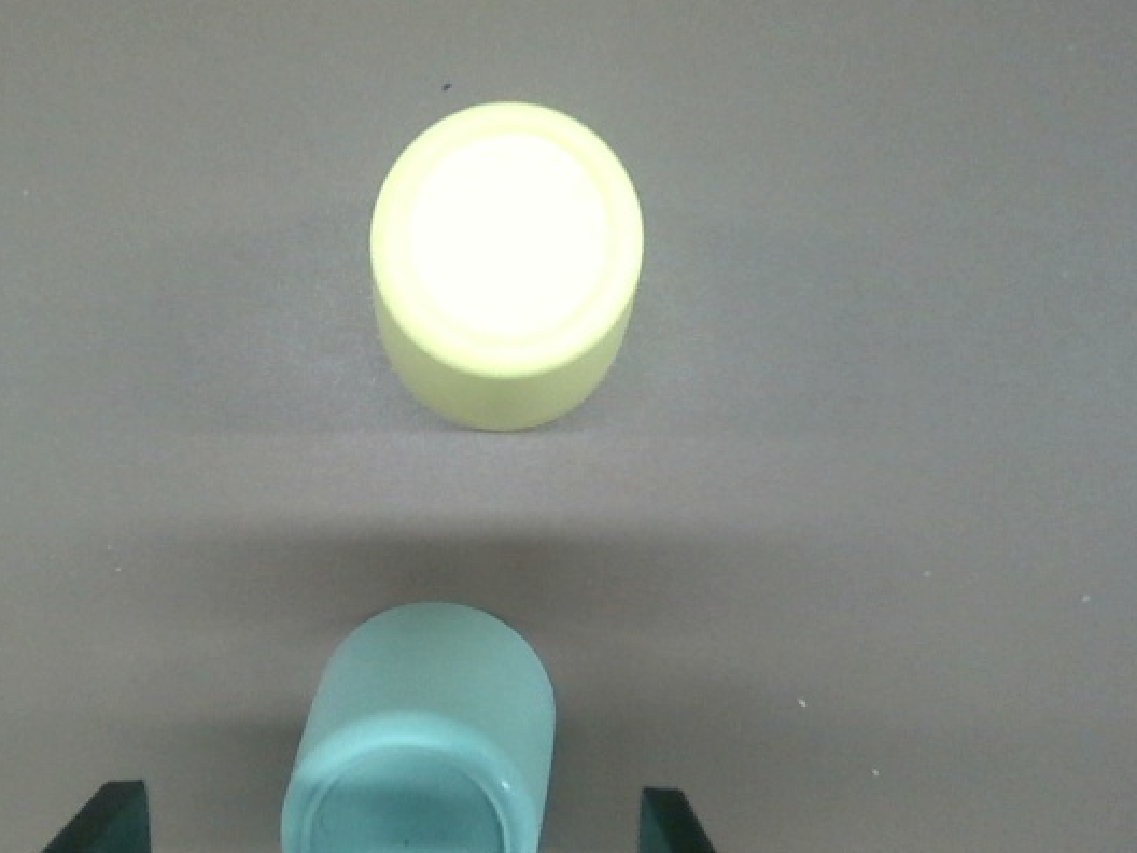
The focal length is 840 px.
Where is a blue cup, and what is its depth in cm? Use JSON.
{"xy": [412, 823], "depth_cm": 17.9}
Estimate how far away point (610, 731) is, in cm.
26.0
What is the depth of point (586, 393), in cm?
24.4
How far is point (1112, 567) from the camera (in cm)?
25.0
